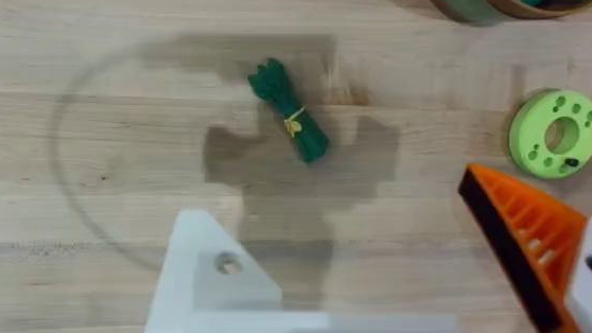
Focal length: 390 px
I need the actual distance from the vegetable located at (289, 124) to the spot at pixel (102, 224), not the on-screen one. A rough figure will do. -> 0.20 m.
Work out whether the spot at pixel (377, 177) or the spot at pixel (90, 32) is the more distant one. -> The spot at pixel (377, 177).
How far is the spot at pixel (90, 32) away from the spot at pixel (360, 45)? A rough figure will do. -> 0.25 m.
